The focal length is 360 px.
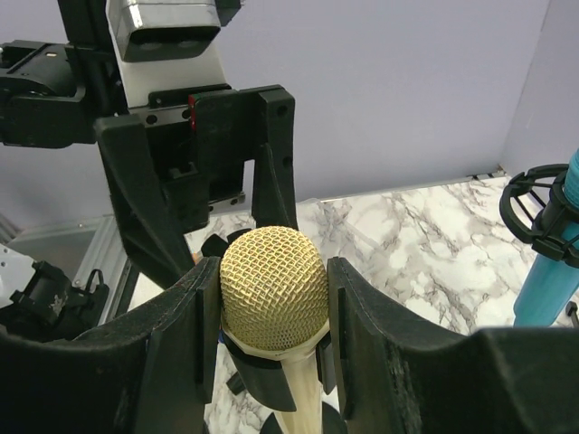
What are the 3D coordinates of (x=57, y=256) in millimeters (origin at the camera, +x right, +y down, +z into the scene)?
(-462, 74, 692)

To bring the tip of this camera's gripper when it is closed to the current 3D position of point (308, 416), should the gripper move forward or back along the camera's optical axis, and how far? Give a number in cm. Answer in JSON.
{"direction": "forward", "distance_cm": 2.3}

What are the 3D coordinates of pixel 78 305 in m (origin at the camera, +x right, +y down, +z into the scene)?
(-0.332, 0.134, 0.547)

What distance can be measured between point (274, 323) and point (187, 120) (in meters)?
0.134

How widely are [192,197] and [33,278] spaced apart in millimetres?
362

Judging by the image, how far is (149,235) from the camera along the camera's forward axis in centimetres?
19.7

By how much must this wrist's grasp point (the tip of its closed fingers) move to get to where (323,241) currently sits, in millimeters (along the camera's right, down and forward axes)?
(61, 20, 472)

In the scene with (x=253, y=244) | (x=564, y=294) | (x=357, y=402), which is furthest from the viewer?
(x=564, y=294)

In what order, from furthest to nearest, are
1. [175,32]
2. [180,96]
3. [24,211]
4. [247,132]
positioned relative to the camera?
1. [24,211]
2. [247,132]
3. [180,96]
4. [175,32]

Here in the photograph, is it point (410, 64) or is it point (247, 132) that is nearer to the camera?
point (247, 132)

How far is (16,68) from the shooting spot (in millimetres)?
204

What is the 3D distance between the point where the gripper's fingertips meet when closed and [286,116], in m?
0.106

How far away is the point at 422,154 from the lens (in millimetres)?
693

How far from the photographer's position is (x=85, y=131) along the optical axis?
216mm

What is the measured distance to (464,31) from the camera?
543 millimetres

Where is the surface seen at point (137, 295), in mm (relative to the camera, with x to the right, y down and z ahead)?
(-260, 129, 596)

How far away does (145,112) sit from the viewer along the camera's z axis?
18.8 cm

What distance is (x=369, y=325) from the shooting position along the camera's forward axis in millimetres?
77

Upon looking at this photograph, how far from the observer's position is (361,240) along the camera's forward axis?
0.610 m

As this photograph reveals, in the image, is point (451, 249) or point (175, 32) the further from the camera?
point (451, 249)

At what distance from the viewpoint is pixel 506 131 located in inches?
26.42

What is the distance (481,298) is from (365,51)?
411 mm

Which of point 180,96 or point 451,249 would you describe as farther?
point 451,249

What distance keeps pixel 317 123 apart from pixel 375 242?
0.234m

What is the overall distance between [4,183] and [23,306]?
0.390m

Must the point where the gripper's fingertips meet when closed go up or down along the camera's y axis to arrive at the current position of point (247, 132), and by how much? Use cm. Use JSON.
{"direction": "up", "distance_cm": 7.4}

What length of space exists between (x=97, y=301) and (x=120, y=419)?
597 millimetres
